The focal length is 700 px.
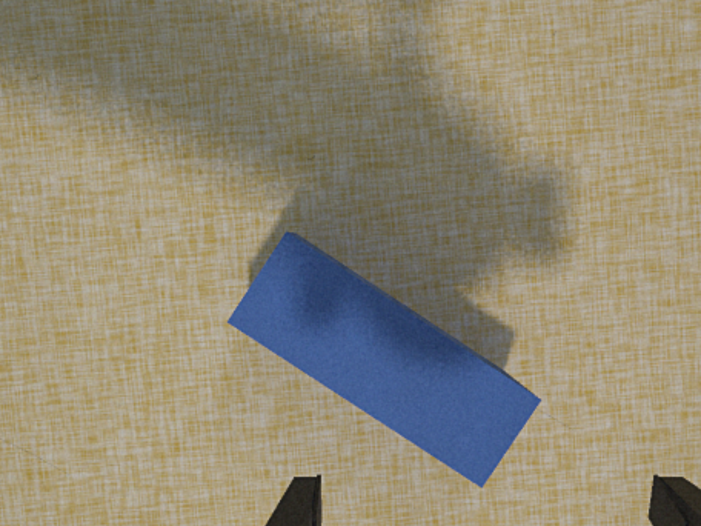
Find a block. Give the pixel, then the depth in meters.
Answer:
(385, 359), 0.286 meters

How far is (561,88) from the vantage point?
348 mm

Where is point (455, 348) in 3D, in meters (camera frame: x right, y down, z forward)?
(0.043, 0.035, 0.286)

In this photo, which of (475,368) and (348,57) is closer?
(475,368)

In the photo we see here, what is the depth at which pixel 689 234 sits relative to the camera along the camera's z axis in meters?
0.352

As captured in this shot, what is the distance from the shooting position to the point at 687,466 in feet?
1.166

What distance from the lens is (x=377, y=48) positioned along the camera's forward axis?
0.346 m

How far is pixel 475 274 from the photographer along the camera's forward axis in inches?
13.79

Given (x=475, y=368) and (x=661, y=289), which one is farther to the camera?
(x=661, y=289)

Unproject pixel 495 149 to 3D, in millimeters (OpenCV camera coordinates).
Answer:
(72, -56, 348)

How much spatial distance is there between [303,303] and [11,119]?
180mm

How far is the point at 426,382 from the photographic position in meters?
0.286

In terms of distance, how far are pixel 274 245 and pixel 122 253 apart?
2.95 inches

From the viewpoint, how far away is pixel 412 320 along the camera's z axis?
0.285 m

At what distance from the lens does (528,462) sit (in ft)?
1.161

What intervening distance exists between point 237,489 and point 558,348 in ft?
0.577

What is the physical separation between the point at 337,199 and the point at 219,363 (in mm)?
101
